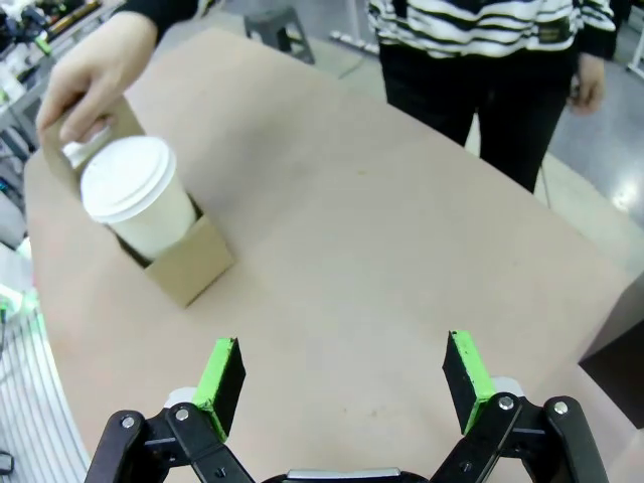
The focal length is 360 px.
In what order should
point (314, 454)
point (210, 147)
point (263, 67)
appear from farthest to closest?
1. point (263, 67)
2. point (210, 147)
3. point (314, 454)

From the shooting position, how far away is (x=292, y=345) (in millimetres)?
353

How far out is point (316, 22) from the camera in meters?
2.570

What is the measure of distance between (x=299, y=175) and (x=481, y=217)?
231 millimetres

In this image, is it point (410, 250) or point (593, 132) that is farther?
point (593, 132)

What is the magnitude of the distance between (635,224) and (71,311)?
1900mm

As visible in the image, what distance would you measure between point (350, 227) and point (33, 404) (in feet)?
2.241

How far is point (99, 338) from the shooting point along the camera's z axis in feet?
1.295

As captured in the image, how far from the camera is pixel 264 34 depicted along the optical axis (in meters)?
2.011

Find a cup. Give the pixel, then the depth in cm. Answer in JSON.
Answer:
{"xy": [139, 196], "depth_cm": 27.1}

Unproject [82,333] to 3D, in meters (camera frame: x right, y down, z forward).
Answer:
(-0.316, 0.110, 0.403)

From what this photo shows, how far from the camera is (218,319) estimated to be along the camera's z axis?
1.251 feet

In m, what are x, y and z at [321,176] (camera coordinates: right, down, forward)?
(-0.001, -0.093, 0.459)

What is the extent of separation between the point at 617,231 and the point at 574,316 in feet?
4.399

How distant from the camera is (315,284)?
1.260 feet

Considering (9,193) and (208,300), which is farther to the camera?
(9,193)

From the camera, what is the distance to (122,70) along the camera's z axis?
24.3 centimetres

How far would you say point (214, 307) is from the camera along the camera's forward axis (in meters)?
0.391

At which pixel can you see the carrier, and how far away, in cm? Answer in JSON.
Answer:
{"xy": [180, 263], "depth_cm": 35.3}
